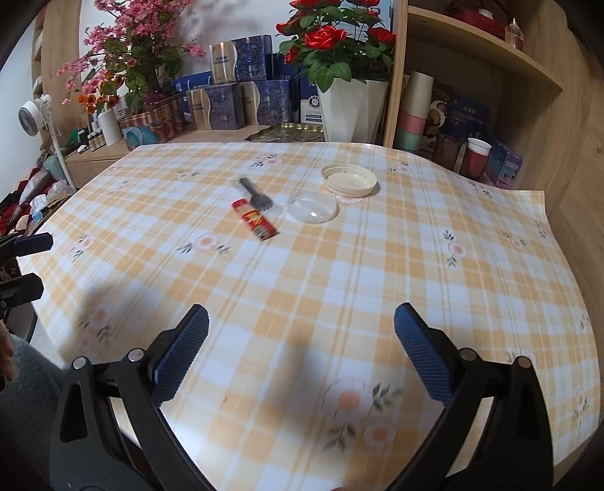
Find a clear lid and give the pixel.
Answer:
[313, 207]

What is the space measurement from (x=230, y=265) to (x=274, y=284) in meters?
0.055

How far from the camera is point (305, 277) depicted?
0.232 meters

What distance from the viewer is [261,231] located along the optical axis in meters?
0.271

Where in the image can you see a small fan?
[34,117]

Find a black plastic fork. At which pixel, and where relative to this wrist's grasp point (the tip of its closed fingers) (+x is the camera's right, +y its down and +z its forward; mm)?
(253, 194), offset (-74, -107, 210)

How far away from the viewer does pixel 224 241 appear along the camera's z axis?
0.267 metres

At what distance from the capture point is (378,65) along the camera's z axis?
362mm

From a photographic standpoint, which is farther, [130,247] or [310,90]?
[310,90]

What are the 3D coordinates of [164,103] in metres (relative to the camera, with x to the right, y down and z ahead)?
(-0.493, -0.493, 0.609)

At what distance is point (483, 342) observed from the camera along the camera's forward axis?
6.52 inches

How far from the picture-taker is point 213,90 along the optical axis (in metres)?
0.618

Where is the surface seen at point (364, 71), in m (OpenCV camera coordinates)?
(0.128, -0.348, 0.371)

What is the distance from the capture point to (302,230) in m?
0.283

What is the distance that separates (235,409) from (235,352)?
5.0 cm

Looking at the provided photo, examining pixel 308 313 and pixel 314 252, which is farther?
pixel 314 252

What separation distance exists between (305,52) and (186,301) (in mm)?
496

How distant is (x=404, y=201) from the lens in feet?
1.110

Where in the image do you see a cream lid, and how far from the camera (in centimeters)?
(348, 179), 37.7 centimeters

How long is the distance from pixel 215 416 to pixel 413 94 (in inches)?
23.55

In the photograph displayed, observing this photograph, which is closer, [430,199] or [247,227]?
[247,227]

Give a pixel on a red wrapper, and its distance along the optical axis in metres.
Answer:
(255, 220), 0.282 metres
